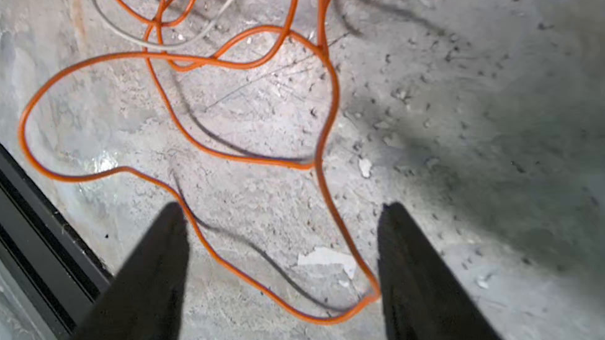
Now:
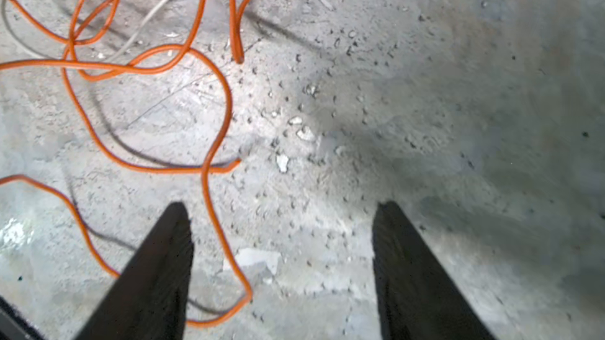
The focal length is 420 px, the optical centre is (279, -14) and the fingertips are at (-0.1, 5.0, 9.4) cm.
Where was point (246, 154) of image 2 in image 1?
[325, 153]
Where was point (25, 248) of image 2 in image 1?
[111, 209]
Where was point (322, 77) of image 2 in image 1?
[415, 83]
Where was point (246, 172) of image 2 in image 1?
[325, 172]
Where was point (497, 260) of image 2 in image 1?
out of view
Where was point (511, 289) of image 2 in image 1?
out of view
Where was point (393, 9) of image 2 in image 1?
[506, 13]
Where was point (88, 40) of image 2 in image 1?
[171, 22]
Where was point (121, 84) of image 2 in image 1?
[201, 69]
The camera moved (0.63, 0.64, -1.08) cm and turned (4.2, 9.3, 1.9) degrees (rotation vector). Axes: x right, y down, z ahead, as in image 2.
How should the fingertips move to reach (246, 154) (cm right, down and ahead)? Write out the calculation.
In image 1: (325, 153)
Lens distortion: small
With the camera's turn undone = (325, 153) rotated by (-4.2, -9.3, -1.9) degrees = (263, 188)
Disparity in y = 188 - 154 = 34 px
Pixels from centre = 188 - (-14) = 202 px
Depth = (focal length · move down - pixels from centre · move ahead) / disparity = (420 · 0.64 - 202 · (-1.08)) / 34 = (268.8 - (-218.16)) / 34 = 486.96 / 34 = 14.3 cm
Right of the camera ≈ -1.1 cm
Down from the camera ≈ 5.4 cm
Offset = (right, down, depth) - fingertips = (-1.1, 5.4, 14.3) - (-0.1, 5.0, 9.4) = (-1.0, 0.4, 4.9) cm
Is that point where the fingertips would close? no
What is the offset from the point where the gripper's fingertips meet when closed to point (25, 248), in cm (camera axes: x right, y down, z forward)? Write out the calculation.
In image 1: (111, 209)
Lens distortion: small
With the camera's turn undone = (111, 209) rotated by (-4.2, -9.3, -1.9) degrees = (25, 279)
Disparity in y = 279 - 248 = 31 px
Pixels from centre = 279 - (-14) = 293 px
Depth = (focal length · move down - pixels from centre · move ahead) / disparity = (420 · 0.64 - 293 · (-1.08)) / 31 = (268.8 - (-316.44)) / 31 = 585.24 / 31 = 18.9 cm
Right of the camera ≈ -11.5 cm
Down from the camera ≈ 11.1 cm
Offset = (right, down, depth) - fingertips = (-11.5, 11.1, 18.9) - (-0.1, 5.0, 9.4) = (-11.4, 6.1, 9.5) cm
Is that point where the fingertips would close? no
